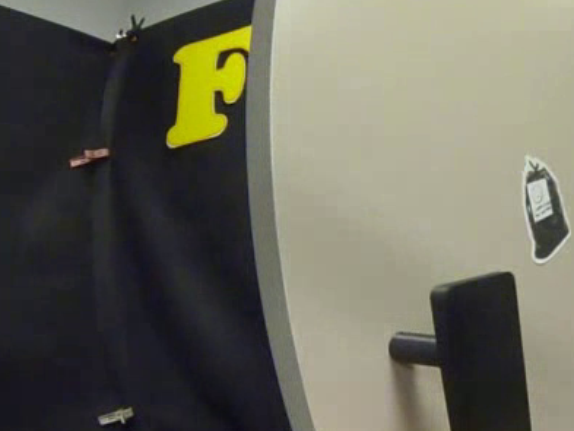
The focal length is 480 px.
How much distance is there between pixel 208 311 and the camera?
39.1cm

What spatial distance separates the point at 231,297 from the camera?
381 mm

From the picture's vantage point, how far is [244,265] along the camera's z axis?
1.234 ft

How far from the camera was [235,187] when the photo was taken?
15.08 inches

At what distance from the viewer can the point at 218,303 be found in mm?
386

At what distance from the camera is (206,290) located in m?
0.391

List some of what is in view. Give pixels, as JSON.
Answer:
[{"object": "short dark post", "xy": [414, 348]}, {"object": "shoe cabinet door", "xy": [443, 165]}]

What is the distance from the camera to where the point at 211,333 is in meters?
0.389
